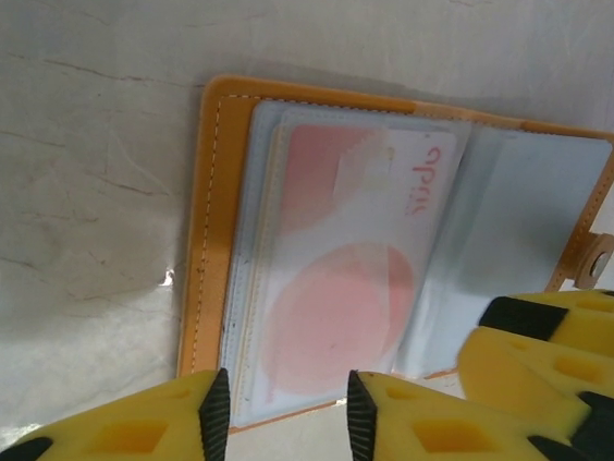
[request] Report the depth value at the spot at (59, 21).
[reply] 7.2 centimeters
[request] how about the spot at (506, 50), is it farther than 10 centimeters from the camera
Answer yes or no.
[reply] yes
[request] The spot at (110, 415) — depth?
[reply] 6.7 centimeters
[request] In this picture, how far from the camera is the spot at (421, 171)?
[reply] 12.0 centimeters
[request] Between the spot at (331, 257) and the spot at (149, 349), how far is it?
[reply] 5.4 centimeters
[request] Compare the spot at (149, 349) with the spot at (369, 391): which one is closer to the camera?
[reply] the spot at (369, 391)
